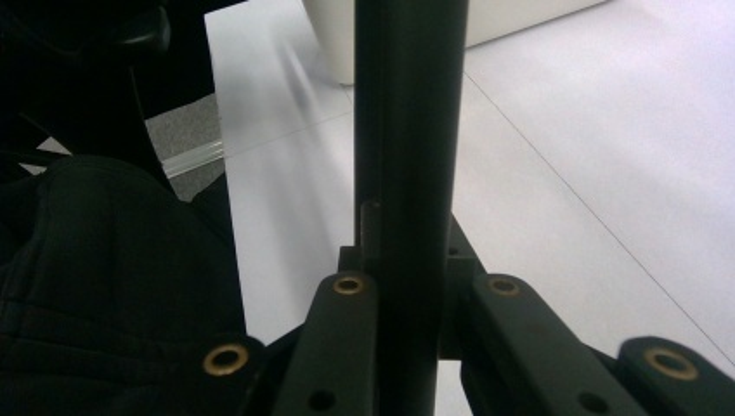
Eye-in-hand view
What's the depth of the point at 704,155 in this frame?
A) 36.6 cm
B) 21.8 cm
B
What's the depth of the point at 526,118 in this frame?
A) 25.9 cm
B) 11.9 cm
A
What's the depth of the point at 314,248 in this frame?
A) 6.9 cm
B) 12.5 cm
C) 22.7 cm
C
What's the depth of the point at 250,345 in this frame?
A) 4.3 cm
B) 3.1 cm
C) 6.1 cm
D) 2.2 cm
C
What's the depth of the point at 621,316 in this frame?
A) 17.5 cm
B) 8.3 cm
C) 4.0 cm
A
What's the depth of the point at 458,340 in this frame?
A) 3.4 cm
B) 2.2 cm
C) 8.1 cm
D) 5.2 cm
C
